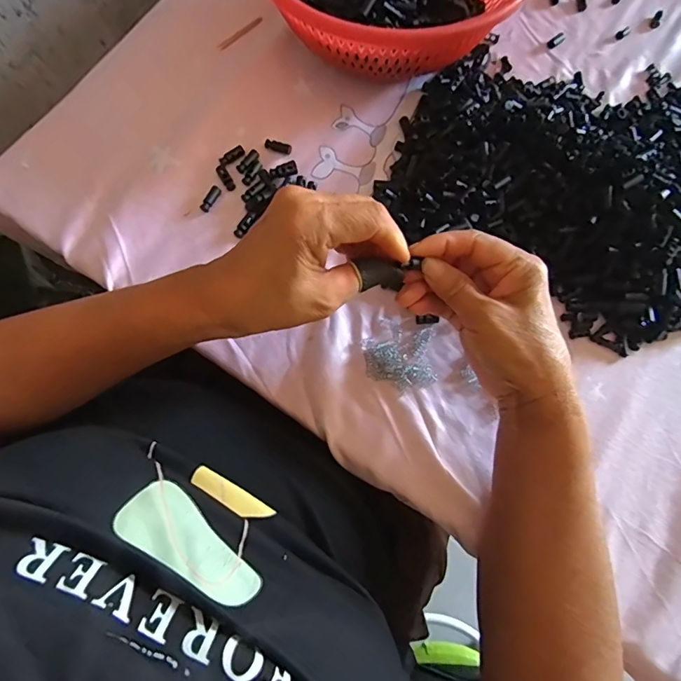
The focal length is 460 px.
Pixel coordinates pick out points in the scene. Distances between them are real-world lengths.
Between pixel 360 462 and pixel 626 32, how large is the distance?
1.706ft

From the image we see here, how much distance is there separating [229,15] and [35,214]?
0.28 metres

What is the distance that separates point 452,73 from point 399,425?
1.110ft

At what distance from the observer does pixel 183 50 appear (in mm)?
470

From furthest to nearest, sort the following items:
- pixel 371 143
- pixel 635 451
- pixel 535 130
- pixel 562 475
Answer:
pixel 371 143, pixel 535 130, pixel 635 451, pixel 562 475

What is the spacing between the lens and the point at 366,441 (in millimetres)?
357

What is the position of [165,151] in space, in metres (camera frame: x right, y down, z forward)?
(-0.162, -0.175, 0.431)

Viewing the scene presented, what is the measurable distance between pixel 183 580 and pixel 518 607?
0.20 meters

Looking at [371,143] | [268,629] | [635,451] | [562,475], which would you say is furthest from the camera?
[371,143]

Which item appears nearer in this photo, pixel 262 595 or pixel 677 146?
pixel 262 595

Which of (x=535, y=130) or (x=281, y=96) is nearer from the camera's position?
(x=535, y=130)

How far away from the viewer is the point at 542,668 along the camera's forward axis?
268 mm

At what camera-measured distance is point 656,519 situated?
0.34 metres

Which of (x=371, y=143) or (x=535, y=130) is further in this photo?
(x=371, y=143)

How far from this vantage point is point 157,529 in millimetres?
233

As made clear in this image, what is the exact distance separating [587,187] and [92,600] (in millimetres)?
426

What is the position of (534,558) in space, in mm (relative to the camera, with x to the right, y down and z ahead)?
(119, 134, 286)

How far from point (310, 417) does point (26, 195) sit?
1.074 feet

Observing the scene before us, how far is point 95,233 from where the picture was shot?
40.0 cm

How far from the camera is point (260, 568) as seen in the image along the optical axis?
24.5 cm

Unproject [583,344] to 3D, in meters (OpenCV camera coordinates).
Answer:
(0.201, 0.003, 0.384)

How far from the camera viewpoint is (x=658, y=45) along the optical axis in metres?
0.48

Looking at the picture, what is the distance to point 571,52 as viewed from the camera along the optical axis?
18.86 inches
